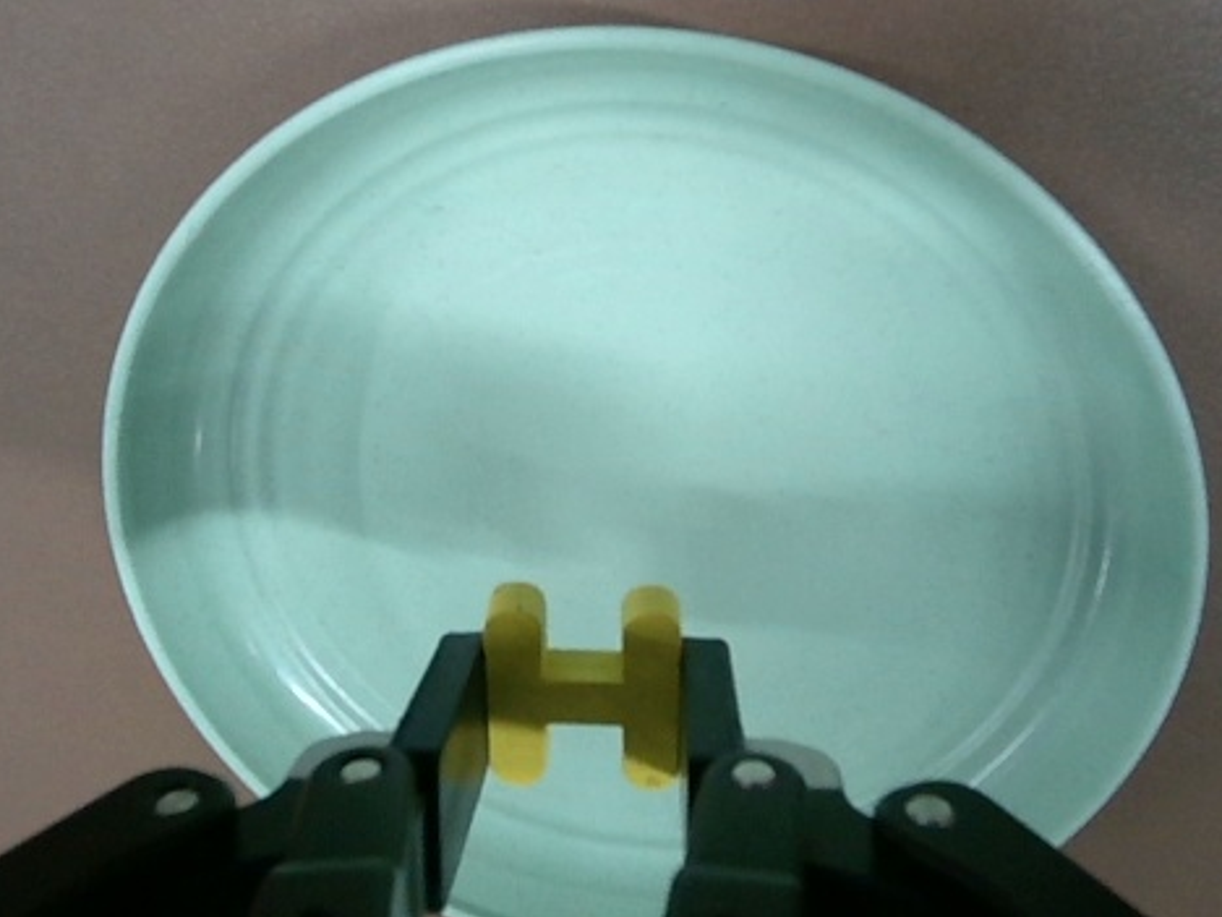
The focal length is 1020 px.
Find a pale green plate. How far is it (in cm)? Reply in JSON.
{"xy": [588, 312], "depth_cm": 18.9}
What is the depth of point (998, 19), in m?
0.165
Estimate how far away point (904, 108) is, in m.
0.144
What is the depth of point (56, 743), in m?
0.256
